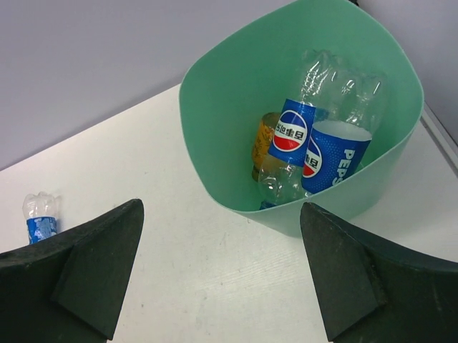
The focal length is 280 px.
1. Which side should I shove the blue-labelled bottle at x=344, y=128 from, right or left, so it slides out of the frame across the more distant side edge?
right
2. If the image gets a direction arrow showing which way the gripper must move to reach the blue-labelled bottle at x=344, y=128, does it point left or right?
right
